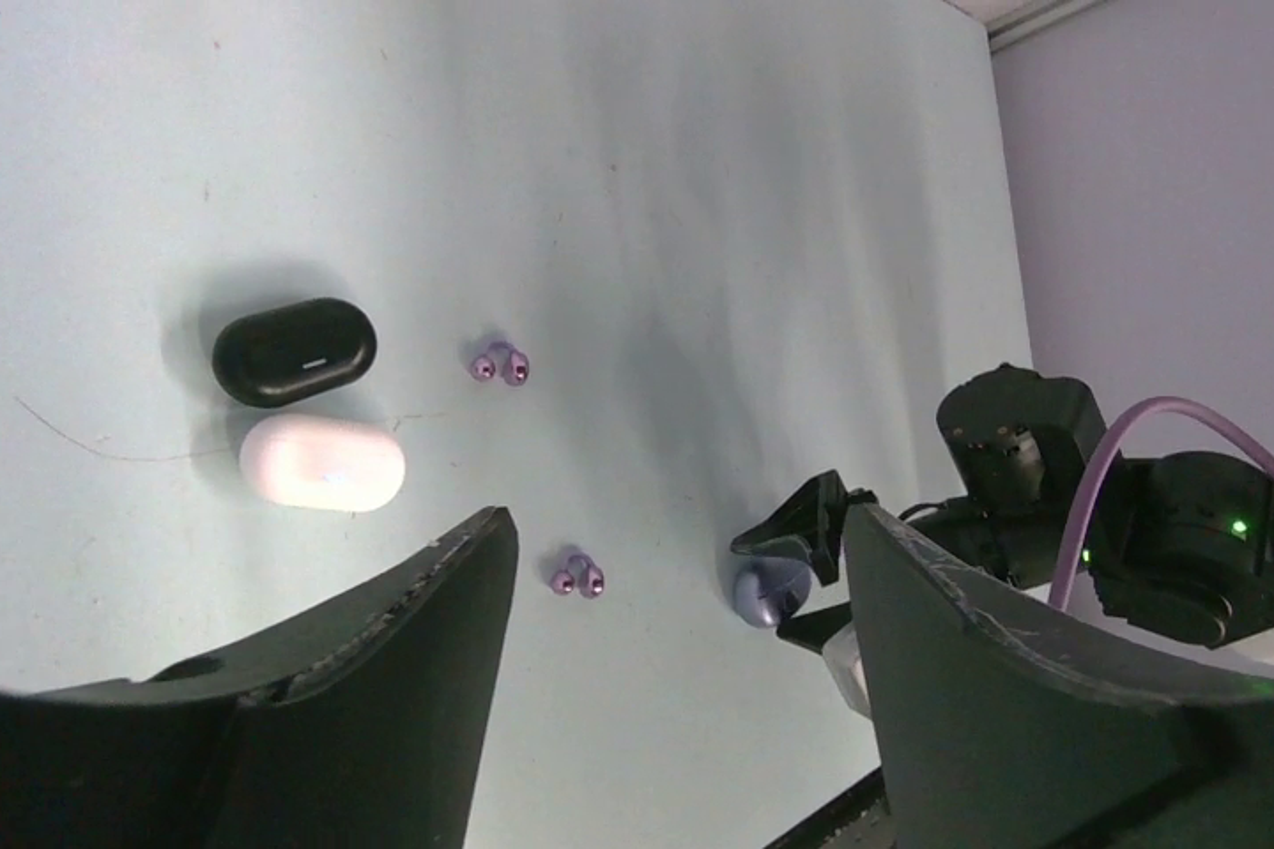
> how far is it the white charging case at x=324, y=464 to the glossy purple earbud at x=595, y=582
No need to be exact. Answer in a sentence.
The real-world distance between the white charging case at x=324, y=464 and the glossy purple earbud at x=595, y=582 is approximately 0.16 meters.
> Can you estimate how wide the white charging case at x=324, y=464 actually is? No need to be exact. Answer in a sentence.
The breadth of the white charging case at x=324, y=464 is about 0.04 meters.
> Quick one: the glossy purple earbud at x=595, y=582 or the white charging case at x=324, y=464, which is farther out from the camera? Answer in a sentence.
Depth comparison of the white charging case at x=324, y=464 and the glossy purple earbud at x=595, y=582: the farther is the glossy purple earbud.
